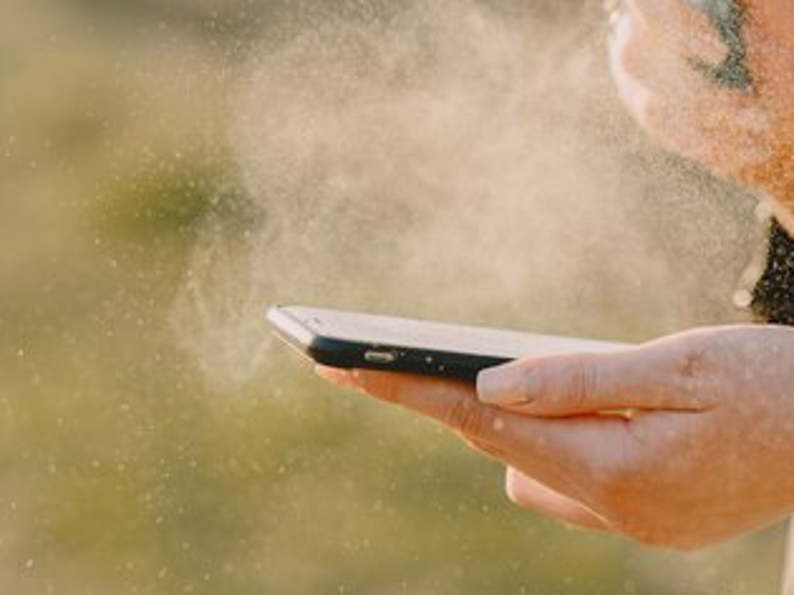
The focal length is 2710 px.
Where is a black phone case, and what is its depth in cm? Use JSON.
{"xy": [376, 351], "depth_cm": 94.0}
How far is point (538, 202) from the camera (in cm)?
138.7
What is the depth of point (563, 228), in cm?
139.8
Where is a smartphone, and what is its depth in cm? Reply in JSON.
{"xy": [412, 341], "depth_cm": 95.4}
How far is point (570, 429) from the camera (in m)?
0.937
